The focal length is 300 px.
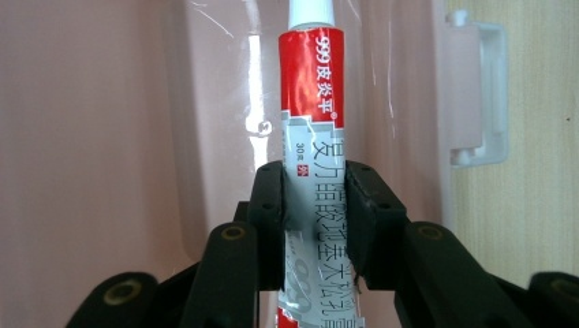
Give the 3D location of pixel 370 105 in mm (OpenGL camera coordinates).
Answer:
(56, 40, -202)

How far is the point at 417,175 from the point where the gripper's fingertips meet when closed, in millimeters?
118

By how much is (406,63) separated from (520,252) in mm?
148

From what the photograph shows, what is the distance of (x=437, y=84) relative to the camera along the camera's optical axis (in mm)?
77

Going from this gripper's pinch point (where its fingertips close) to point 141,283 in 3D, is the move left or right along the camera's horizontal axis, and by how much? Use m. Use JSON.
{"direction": "left", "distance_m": 0.039}

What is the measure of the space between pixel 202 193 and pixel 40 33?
131mm

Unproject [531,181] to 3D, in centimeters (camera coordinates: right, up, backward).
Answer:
(15.9, -1.1, -19.3)

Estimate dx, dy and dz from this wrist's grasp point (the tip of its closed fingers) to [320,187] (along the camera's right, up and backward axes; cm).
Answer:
(0.0, 0.0, 1.9)

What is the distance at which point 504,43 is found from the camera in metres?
0.098

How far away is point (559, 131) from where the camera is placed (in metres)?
0.188

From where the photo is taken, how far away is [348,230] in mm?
91

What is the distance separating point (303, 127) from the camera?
3.68 inches

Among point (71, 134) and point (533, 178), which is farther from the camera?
point (533, 178)

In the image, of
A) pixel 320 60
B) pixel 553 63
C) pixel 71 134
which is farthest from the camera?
pixel 553 63

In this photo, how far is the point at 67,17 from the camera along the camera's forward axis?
0.482ft

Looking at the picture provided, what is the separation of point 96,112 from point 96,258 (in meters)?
0.078

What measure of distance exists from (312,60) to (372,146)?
12.6 centimetres

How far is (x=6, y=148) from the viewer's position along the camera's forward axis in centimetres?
11.6

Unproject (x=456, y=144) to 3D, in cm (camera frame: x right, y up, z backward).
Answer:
(4.4, 0.5, -7.7)

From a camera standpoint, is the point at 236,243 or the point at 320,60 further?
the point at 320,60

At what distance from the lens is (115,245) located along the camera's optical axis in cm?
16.6

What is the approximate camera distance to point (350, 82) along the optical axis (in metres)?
0.203

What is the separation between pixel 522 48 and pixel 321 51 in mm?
173

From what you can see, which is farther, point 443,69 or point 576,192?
point 576,192

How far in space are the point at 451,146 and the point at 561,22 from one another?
0.184m

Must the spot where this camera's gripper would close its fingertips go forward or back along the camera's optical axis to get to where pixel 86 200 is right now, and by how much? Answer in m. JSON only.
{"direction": "forward", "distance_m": 0.037}

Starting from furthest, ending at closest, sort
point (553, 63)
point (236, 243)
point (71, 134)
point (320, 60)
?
point (553, 63)
point (71, 134)
point (320, 60)
point (236, 243)
